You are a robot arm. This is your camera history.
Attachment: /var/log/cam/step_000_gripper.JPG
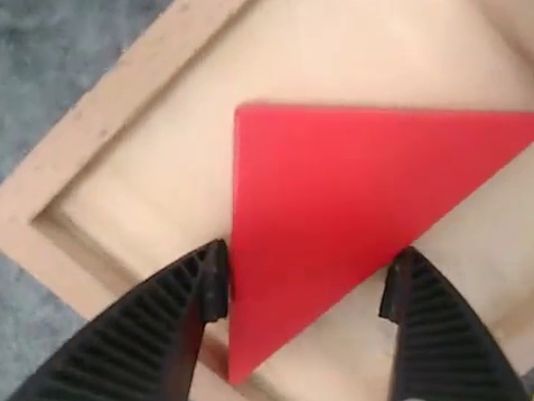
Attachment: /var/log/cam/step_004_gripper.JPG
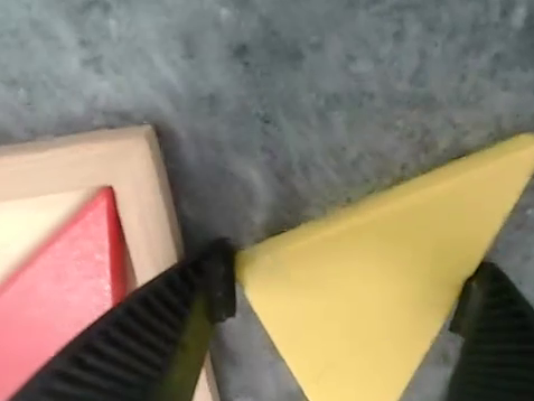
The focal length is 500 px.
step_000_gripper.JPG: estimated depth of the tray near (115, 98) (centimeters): 11.6
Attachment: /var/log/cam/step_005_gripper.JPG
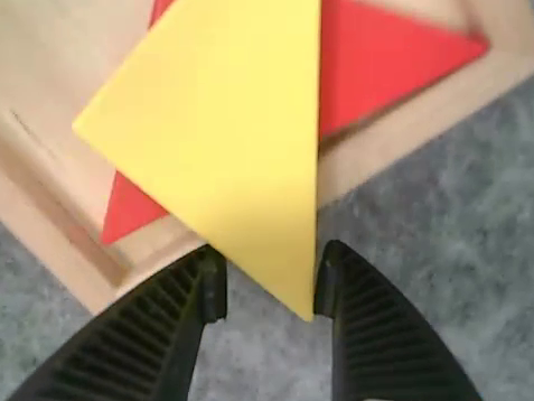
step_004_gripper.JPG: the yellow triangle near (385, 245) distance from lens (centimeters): 11.0
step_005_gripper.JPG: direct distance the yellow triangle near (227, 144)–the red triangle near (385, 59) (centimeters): 4.1
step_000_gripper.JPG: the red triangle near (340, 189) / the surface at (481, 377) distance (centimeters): 5.0
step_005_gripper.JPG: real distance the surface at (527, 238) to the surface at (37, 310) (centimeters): 13.3
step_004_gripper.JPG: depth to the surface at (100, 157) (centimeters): 10.5
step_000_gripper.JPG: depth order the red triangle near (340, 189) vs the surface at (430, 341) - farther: red triangle near (340, 189)
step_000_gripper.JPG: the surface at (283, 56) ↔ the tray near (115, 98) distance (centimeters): 4.1
